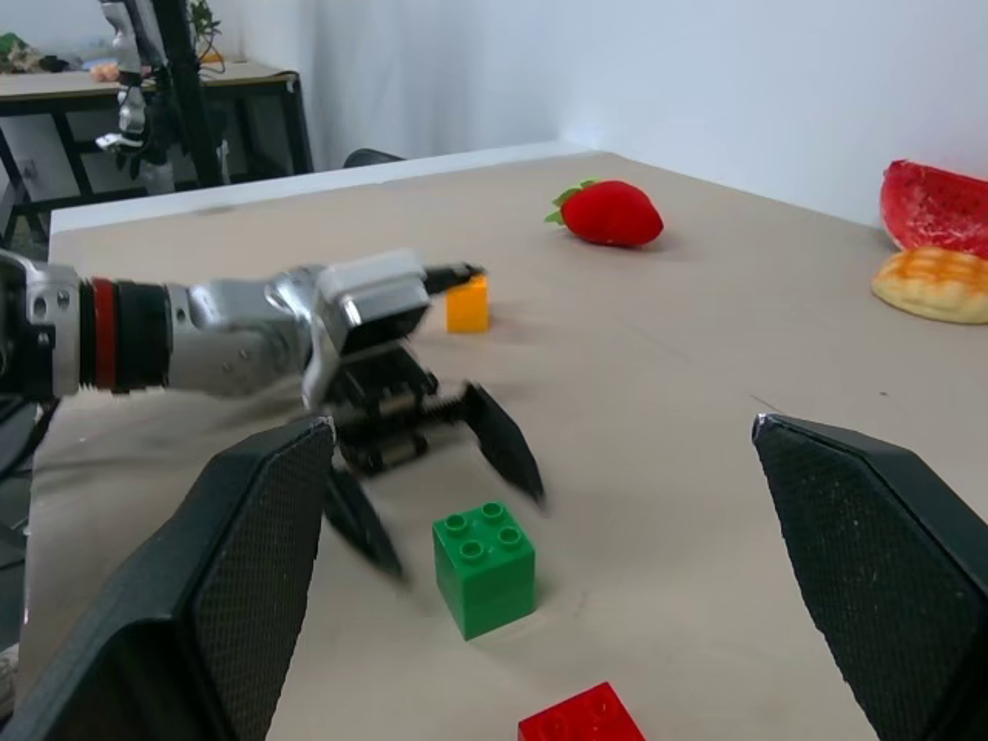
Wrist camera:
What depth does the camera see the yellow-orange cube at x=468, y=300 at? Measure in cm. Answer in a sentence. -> The camera sees the yellow-orange cube at x=468, y=300 at a depth of 43.2 centimeters.
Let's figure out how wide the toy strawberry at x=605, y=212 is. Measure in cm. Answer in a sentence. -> The estimated width of the toy strawberry at x=605, y=212 is 6.1 centimeters.
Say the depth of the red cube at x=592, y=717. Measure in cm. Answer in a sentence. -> The distance between the lens and the red cube at x=592, y=717 is 17.1 centimeters.
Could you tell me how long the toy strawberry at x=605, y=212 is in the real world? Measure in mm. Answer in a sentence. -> At its longest, the toy strawberry at x=605, y=212 measures roughly 98 millimeters.
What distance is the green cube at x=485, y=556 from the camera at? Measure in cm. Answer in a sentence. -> The z-distance from the camera to the green cube at x=485, y=556 is 22.1 centimeters.
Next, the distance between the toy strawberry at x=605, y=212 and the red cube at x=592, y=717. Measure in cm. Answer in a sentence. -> distance from the toy strawberry at x=605, y=212 to the red cube at x=592, y=717 is roughly 47.8 centimeters
